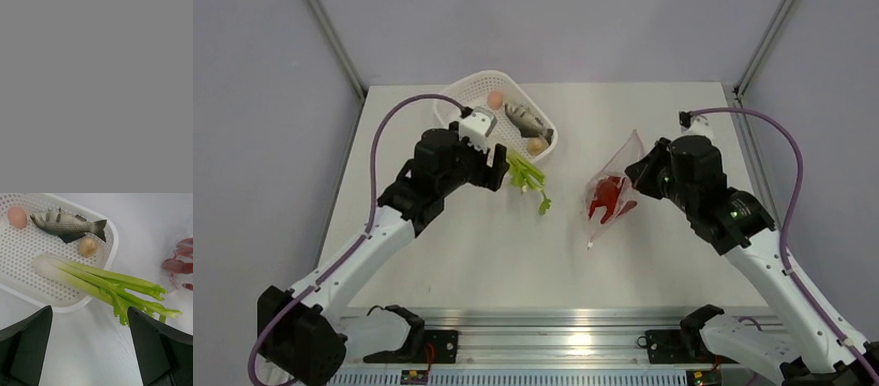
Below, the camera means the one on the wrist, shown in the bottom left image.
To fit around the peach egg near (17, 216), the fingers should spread 5 centimeters.
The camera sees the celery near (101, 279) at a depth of 27 centimeters.
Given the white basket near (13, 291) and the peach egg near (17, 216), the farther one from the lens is the peach egg.
